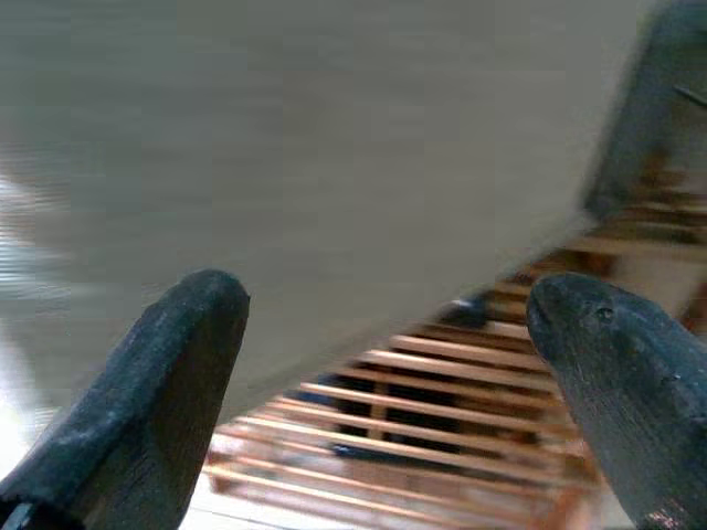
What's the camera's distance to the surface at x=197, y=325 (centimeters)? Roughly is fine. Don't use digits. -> seven centimetres
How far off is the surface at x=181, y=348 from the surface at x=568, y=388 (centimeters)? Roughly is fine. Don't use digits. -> seven centimetres
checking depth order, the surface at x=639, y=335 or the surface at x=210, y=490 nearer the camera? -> the surface at x=639, y=335
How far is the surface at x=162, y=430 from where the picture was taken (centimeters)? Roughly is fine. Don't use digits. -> six centimetres
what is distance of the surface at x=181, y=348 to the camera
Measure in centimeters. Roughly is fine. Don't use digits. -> seven centimetres
